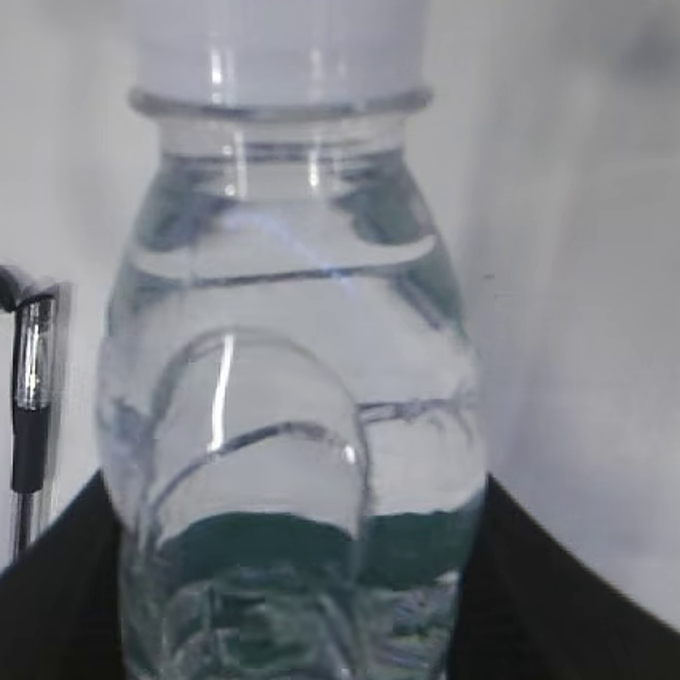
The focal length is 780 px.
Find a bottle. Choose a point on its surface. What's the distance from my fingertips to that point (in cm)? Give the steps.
Where the fingertips would meet: at (286, 468), depth: about 12.1 cm
Bottle: at (284, 229), depth: about 24.1 cm
Ahead = object depth - fingertip depth = 24.1 - 12.1 = 12.0 cm
Right of the fingertips: about -0.2 cm
Down from the fingertips: about -4.9 cm
Straight-line distance = sqrt(ahead^2 + right^2 + down^2) = sqrt(12.0^2 + (-0.2)^2 + (-4.9)^2) = 13.0 cm
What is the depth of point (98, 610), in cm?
7.8
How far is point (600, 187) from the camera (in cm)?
21.2
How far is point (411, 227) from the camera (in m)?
0.230
